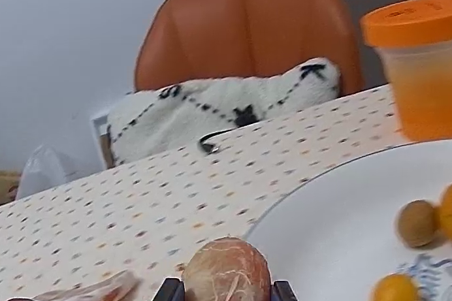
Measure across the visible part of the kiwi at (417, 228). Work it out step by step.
Real size ≈ 2.7 cm
Edge pixels: (415, 200), (419, 248)
Size in the image = √((419 − 415)² + (248 − 200)²) = 48 px
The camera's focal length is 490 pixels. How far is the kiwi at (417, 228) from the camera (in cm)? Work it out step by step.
Distance from the camera = focal length × real size / size in the image = 490 × 2.7 / 48 = 27.6 cm
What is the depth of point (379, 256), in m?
0.267
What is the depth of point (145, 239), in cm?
38.8
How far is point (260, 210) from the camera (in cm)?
37.2
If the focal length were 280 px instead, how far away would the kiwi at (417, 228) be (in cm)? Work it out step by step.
Distance from the camera = focal length × real size / size in the image = 280 × 2.7 / 48 = 15.8 cm
